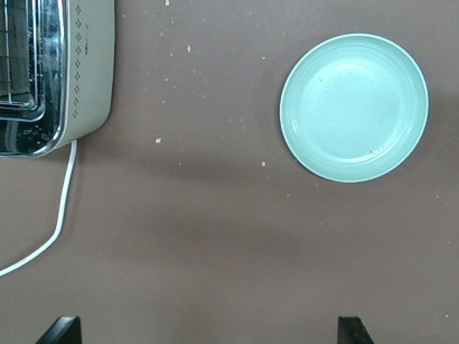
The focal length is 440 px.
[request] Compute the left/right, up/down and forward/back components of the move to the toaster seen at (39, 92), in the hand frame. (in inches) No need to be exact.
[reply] left by 7 inches; up by 4 inches; forward by 10 inches
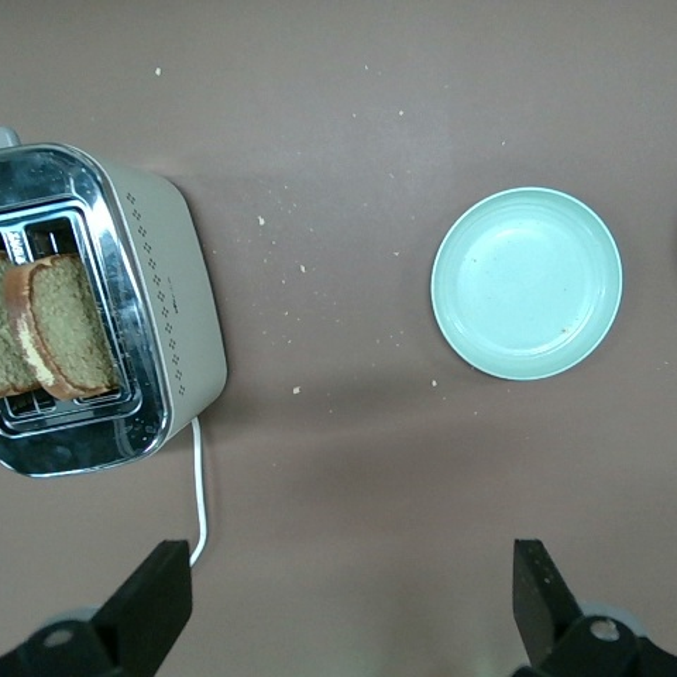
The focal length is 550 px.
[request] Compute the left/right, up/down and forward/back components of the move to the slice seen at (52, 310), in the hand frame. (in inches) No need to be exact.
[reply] left by 9 inches; up by 3 inches; forward by 9 inches
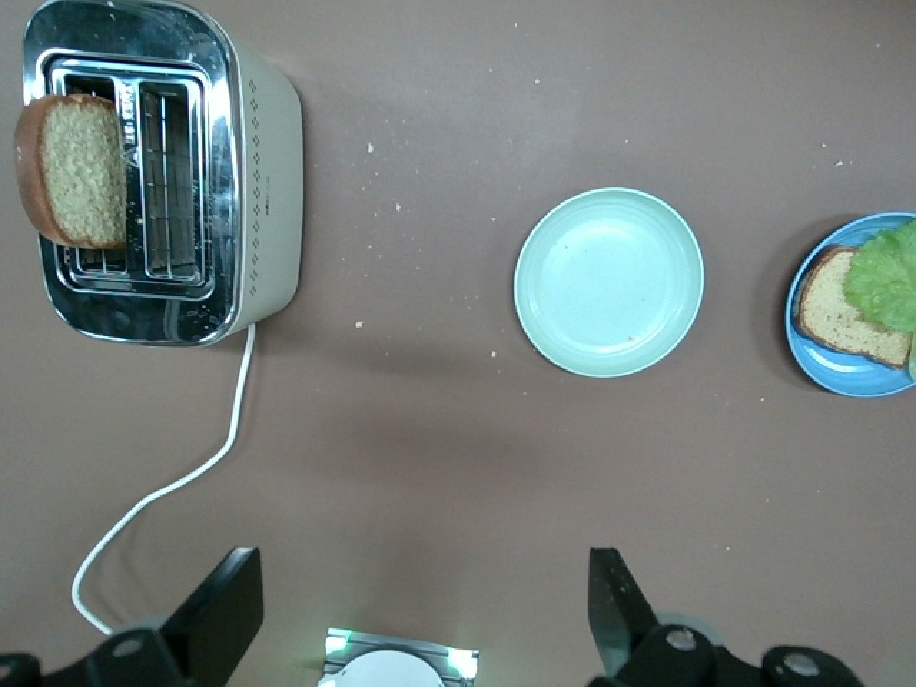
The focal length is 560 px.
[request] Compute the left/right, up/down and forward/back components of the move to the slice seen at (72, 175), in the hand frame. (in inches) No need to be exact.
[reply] left by 10 inches; up by 6 inches; forward by 9 inches
